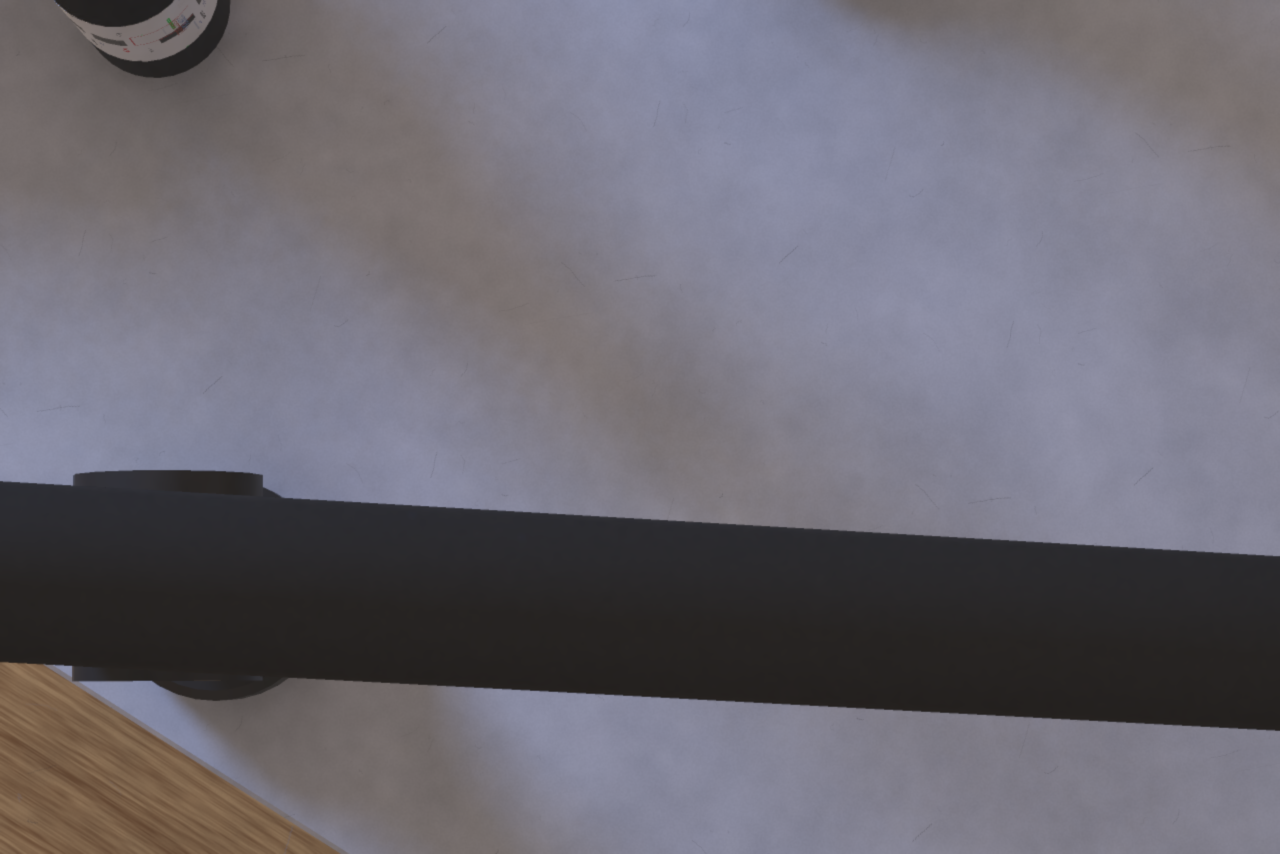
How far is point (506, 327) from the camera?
146.9cm

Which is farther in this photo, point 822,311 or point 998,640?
point 822,311

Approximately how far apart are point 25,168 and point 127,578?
0.484 meters

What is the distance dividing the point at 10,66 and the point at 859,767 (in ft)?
1.449

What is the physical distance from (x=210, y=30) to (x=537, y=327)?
17.5 centimetres

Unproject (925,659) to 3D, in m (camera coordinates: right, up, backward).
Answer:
(0.082, -0.066, -1.049)

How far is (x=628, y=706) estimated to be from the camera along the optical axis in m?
1.458

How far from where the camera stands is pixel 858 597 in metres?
1.046

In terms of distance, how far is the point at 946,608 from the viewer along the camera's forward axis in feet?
3.438

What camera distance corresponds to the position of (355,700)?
1459 mm

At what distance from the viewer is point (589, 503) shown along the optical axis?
146.4cm

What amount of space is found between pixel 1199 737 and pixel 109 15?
0.512 meters

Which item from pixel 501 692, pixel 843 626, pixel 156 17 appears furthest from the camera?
pixel 501 692

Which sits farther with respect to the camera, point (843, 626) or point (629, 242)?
point (629, 242)

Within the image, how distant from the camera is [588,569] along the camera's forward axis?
3.411 feet

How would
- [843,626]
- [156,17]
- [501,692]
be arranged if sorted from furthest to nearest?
[501,692] > [156,17] > [843,626]

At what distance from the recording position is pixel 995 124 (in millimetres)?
1474

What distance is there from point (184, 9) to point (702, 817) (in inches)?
14.81

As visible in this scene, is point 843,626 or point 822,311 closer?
point 843,626

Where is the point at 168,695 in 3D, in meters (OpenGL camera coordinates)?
(-0.188, -0.107, -1.459)

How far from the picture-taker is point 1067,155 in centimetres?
147.3

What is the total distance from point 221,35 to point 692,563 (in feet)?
1.661

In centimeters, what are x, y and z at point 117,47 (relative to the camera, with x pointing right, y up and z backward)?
(-20.1, 14.6, -140.8)
